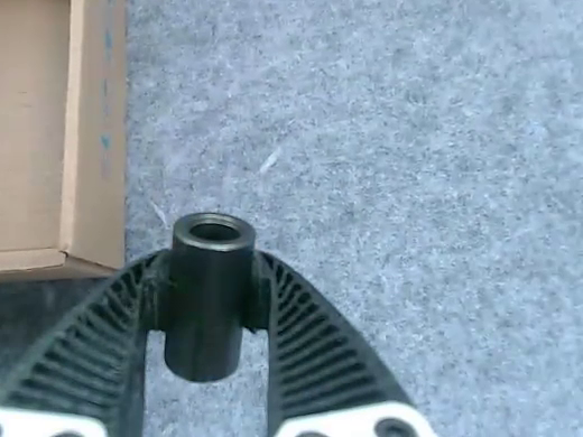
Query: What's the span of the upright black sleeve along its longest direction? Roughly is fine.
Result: 4 centimeters
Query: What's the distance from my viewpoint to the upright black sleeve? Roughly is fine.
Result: 11 centimeters
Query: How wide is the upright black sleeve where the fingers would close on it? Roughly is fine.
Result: 2 centimeters
